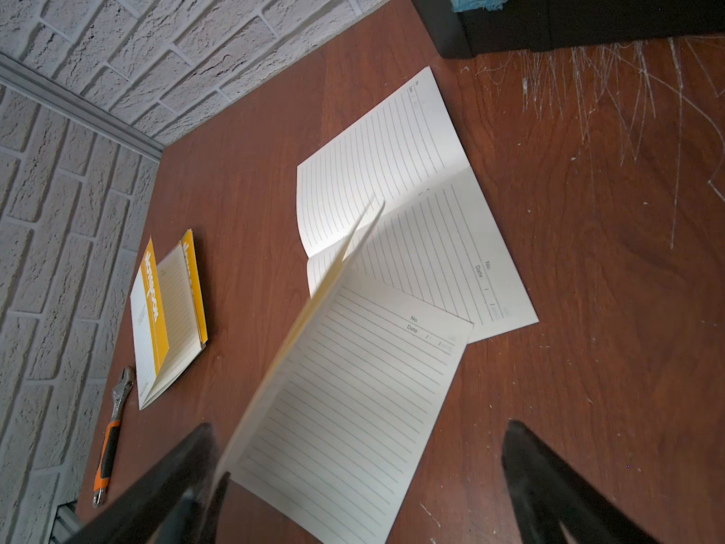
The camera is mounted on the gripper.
Out of the spot at pixel (x=352, y=393) and the spot at pixel (x=466, y=332), which is closer in? Return JSON.
Answer: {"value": "spot at pixel (x=466, y=332)"}
Along the viewing direction, how far away is the spot at pixel (x=327, y=431) in centimetres? Return JSON.
Answer: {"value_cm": 29.5}
In terms of depth, which comes first from the camera: the spot at pixel (x=18, y=212) or the spot at pixel (x=193, y=417)? Return JSON.
Answer: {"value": "spot at pixel (x=193, y=417)"}
Estimate depth: the spot at pixel (x=671, y=484). Give it in centimetres. Return JSON.
Answer: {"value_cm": 16.9}
Tell me how far into the scene the spot at pixel (x=108, y=135) sits, measured from the camera. Give it in centimetres. Return JSON.
Answer: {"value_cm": 68.4}
The spot at pixel (x=327, y=431) is how far from the spot at pixel (x=193, y=417) in centimetres? Return JSON.
Answer: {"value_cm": 23.3}
